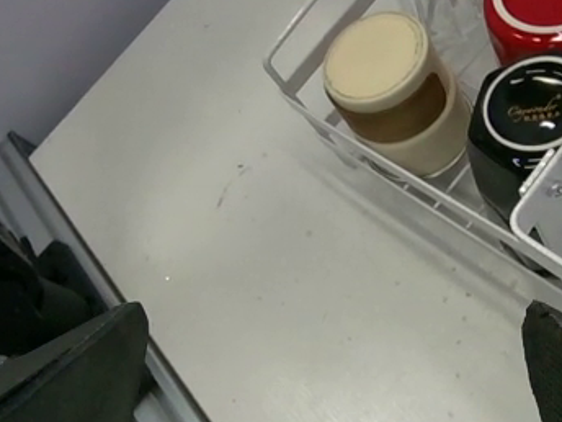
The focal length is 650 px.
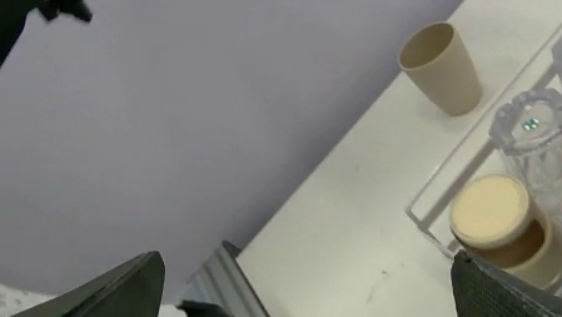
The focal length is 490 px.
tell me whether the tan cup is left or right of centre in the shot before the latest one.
right
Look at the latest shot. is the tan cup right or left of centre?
right
